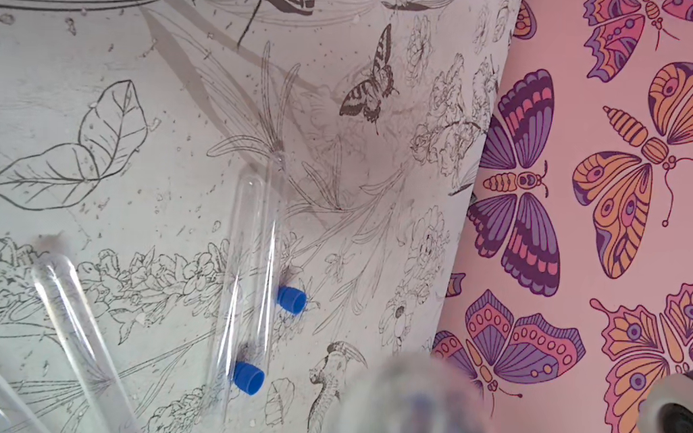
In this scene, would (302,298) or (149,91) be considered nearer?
(149,91)

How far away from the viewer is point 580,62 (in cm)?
63.4

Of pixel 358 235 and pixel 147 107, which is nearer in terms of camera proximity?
pixel 147 107

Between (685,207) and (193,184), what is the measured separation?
61.6cm

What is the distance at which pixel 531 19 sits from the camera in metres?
0.675

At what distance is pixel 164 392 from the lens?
0.289 meters

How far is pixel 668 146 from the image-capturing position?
568mm

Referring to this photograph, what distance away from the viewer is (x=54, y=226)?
21.3 cm

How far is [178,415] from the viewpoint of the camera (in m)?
0.304

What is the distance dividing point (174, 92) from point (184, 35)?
0.087 ft

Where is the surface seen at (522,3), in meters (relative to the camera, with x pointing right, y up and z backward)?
(0.288, 0.328, -0.686)

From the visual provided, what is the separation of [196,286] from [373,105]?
0.641 ft

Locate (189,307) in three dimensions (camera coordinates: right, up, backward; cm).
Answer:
(-8.7, -4.7, -28.5)

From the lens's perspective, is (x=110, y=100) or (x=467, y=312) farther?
(x=467, y=312)

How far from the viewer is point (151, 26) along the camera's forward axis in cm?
21.8

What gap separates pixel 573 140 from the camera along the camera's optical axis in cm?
63.8

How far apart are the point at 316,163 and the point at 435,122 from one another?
209 mm

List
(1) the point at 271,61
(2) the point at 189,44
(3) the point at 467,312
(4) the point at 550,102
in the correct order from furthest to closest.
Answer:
(3) the point at 467,312
(4) the point at 550,102
(1) the point at 271,61
(2) the point at 189,44

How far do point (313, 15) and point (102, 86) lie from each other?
0.141 meters

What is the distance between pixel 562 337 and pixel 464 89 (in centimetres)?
36.9

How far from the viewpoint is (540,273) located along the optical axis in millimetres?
661

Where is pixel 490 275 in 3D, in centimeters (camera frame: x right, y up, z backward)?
(22.8, -8.6, -70.2)

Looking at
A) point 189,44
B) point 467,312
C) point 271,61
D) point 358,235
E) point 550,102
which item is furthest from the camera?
point 467,312
